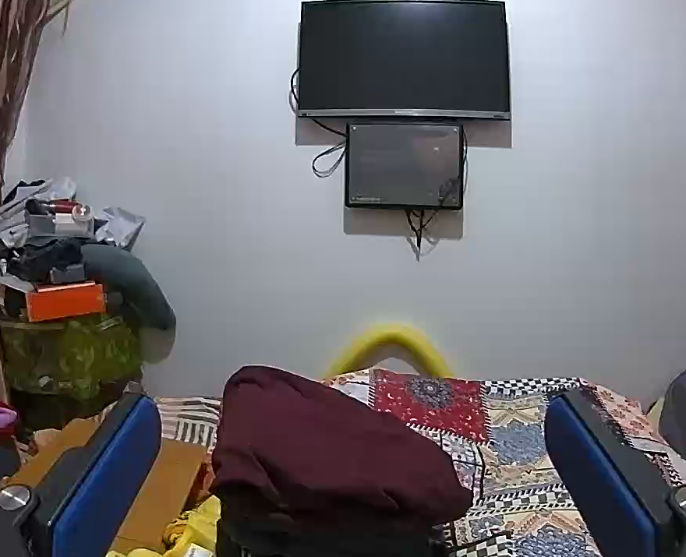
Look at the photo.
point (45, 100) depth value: 1.83 m.
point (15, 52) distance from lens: 1.61 m.
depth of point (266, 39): 1.67 m.
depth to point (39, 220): 1.56 m.
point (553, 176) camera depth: 1.61 m.
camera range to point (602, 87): 1.53 m.
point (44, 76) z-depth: 1.82 m.
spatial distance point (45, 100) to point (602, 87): 2.42 m.
